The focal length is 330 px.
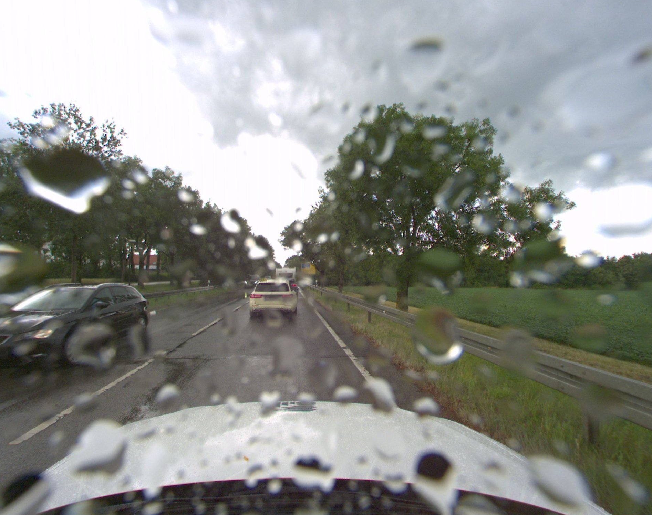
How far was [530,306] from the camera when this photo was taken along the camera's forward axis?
30882 mm

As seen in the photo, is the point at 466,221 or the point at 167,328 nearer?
the point at 167,328

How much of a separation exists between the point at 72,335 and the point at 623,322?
88.3ft

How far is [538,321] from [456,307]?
8.99m

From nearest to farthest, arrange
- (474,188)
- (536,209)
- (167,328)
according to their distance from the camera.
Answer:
1. (167,328)
2. (474,188)
3. (536,209)

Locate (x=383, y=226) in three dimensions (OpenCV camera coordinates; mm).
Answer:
(2284, -1264, 14713)

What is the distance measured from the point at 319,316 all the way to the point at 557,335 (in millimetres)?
10765

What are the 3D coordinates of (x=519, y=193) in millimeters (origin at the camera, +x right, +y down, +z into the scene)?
(6957, -2255, 13473)

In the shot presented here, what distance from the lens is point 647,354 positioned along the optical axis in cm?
1251

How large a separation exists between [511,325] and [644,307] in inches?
911

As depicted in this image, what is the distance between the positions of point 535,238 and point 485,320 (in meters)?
8.42

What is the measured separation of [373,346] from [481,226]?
23.9 feet

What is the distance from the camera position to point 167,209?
109 ft

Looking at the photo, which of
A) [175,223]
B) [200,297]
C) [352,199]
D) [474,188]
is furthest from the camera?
[175,223]

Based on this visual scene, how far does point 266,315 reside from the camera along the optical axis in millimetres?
11797

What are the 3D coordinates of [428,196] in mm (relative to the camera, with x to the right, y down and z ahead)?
(4077, -2446, 14644)

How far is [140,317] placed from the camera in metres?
7.72

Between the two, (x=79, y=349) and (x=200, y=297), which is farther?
(x=200, y=297)

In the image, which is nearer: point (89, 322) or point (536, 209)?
point (89, 322)

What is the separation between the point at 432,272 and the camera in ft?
43.7

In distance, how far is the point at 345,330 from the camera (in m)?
9.60

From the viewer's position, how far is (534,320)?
69.9ft

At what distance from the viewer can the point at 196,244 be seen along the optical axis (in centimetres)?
3607
